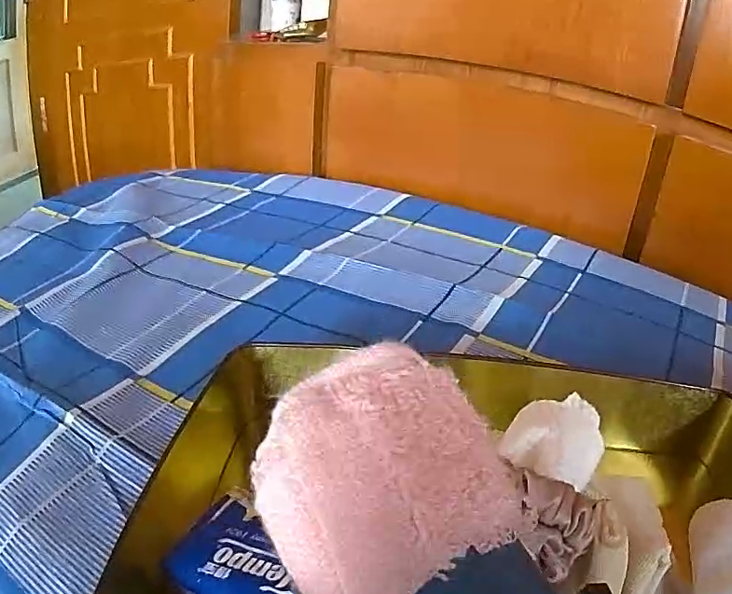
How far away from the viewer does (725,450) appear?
0.257 m

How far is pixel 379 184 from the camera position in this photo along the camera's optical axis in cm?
67.8

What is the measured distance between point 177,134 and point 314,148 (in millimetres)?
773

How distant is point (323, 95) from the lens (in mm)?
673

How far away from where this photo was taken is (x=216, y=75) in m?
0.769

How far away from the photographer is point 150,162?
141.8cm

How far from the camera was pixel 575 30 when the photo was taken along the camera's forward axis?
19.21 inches

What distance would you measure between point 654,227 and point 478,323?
0.248m

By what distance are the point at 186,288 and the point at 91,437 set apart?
0.590ft

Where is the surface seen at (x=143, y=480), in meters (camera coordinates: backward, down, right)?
(-0.279, 0.089, -0.121)

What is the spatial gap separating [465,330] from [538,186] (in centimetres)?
24.8

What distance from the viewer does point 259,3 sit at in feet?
3.894

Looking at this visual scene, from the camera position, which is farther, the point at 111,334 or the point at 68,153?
the point at 68,153

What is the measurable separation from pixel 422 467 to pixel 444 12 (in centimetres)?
56.3

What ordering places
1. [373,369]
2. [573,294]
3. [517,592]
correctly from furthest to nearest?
[573,294], [373,369], [517,592]

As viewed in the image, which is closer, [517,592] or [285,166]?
[517,592]

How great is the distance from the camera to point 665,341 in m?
0.396

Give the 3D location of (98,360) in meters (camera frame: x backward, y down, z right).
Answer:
(-0.375, 0.034, -0.190)

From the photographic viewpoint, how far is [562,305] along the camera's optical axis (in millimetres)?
436

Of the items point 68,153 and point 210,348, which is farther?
point 68,153

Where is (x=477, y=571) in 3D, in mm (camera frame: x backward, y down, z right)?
(-91, 48, 19)

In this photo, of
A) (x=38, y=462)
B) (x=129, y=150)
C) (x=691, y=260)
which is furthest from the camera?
(x=129, y=150)

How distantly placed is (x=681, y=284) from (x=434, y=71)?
335 mm
